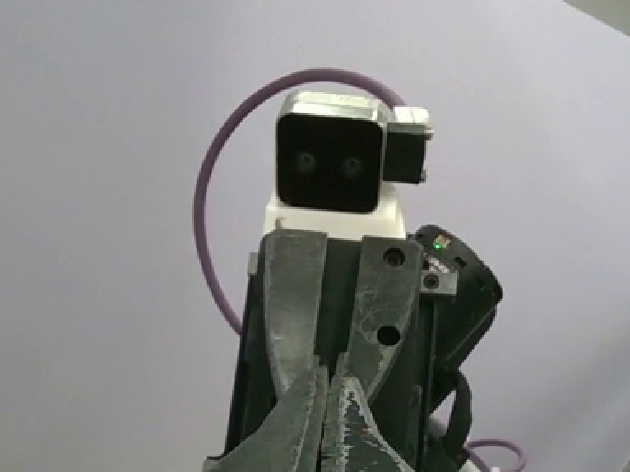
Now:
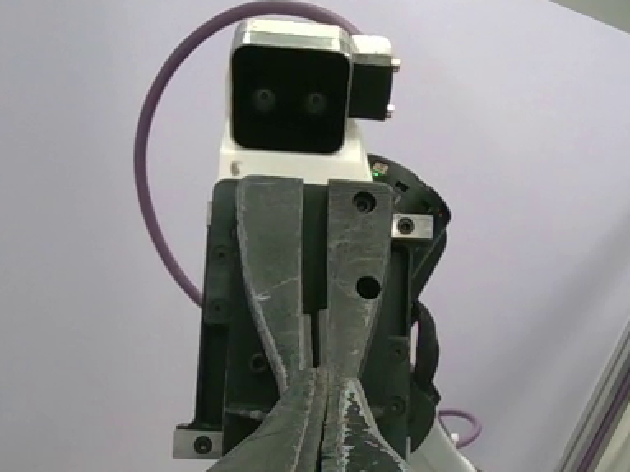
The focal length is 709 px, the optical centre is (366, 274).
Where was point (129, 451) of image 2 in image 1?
[174, 429]
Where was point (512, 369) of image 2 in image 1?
[562, 407]
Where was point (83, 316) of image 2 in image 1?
[151, 292]
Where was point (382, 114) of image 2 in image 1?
moved
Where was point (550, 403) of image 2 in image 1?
[595, 448]
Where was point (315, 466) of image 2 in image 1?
on the gripper
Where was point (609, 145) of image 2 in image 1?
out of view
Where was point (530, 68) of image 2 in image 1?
[621, 110]
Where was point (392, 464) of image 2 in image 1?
on the gripper
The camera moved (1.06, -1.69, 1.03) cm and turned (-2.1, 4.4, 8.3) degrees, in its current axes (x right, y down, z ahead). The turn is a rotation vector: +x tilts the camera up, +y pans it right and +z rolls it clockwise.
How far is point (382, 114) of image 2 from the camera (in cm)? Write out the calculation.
Match in image 1: it moved, so can't triangulate
Estimated depth ≈ 26.5 cm
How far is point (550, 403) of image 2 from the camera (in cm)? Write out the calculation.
Match in image 1: (595, 448)
Lens distortion: small
Corrected for the turn = (595, 448) rotated by (2.1, -4.4, -8.3) degrees = (555, 387)
Shift in y = 387 − 403 = -16 px
Pixels from centre = 387 − 274 = 113 px
Depth = (focal length × move down − pixels from centre × move ahead) / shift = (709 × (-1.69) − 113 × 1.03) / (-16) = (-1198.21 − 116.39) / (-16) = -1314.6 / (-16) = 82.2 cm
